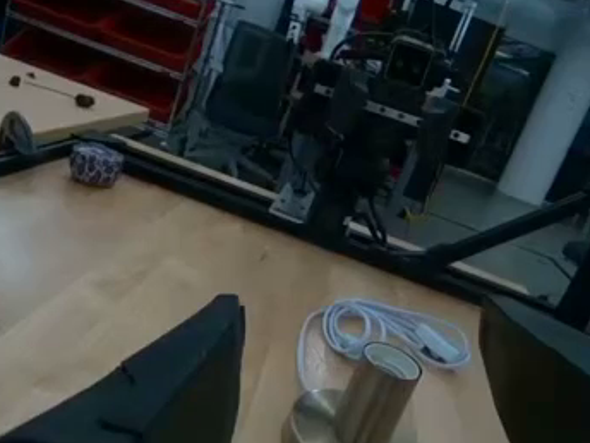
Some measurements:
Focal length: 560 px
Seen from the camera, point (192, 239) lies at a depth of 25 inches.
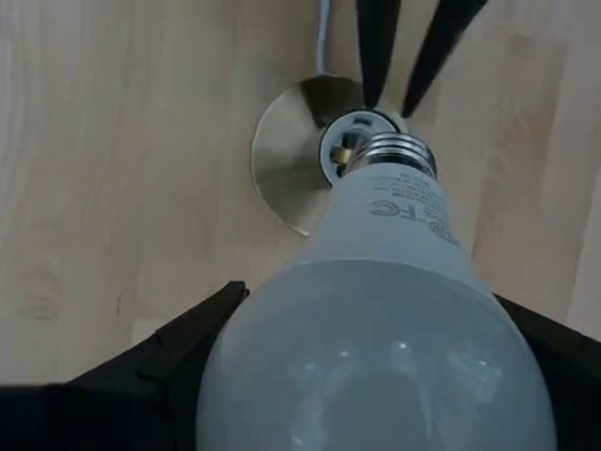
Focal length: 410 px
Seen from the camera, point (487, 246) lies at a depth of 10 inches.
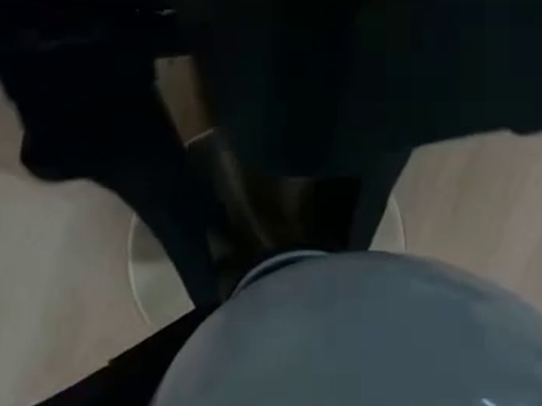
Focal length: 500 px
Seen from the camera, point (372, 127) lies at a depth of 2 inches.
